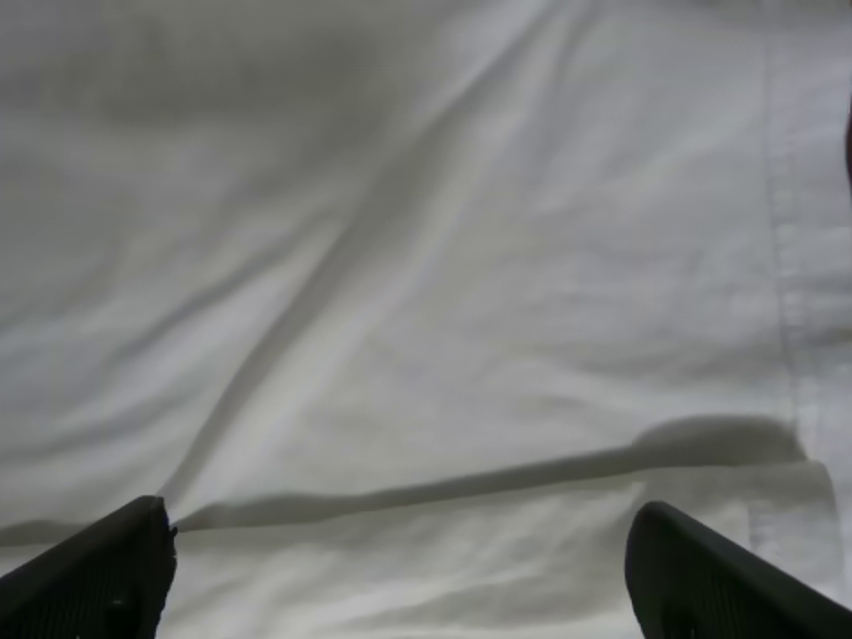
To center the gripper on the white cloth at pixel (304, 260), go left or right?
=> Left.
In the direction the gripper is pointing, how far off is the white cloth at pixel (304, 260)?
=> About 10.6 centimeters.
